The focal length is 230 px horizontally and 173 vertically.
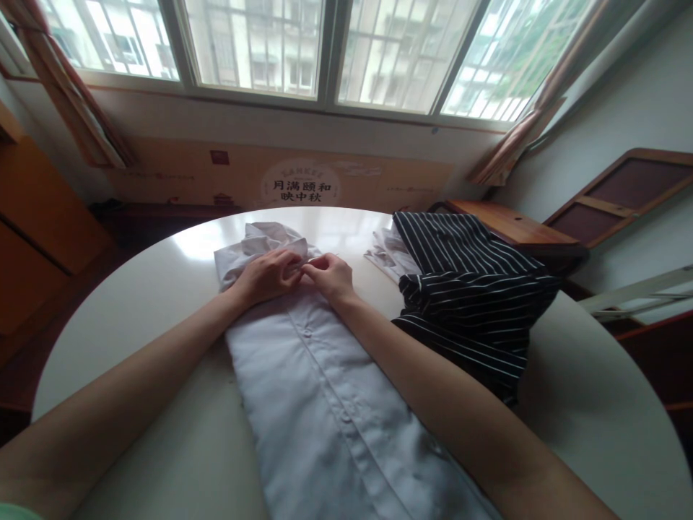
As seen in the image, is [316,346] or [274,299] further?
[274,299]

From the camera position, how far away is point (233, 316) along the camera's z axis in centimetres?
27.2

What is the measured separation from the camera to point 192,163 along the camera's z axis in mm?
1234

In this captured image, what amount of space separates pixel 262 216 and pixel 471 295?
1.907 m

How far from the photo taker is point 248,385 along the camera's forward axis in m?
0.218

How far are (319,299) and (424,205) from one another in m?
1.692

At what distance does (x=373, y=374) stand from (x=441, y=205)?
1.640 m

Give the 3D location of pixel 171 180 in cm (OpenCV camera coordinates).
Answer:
(-106.2, -64.3, 128.5)

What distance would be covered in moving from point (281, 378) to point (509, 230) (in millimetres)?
1540

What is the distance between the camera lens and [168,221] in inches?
56.31

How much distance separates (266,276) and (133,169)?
156.8cm

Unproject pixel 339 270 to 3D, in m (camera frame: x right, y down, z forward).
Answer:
(-0.011, 0.021, 0.326)

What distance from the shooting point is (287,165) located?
1.384 meters

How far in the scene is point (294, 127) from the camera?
1.241m

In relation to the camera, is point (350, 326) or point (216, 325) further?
point (350, 326)

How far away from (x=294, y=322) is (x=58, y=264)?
1.342 m

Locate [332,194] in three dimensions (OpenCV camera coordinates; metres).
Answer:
(-0.100, -0.605, 1.588)

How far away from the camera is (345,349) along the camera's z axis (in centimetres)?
27.4

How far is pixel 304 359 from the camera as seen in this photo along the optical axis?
251mm

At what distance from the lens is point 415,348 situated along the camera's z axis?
0.245 meters
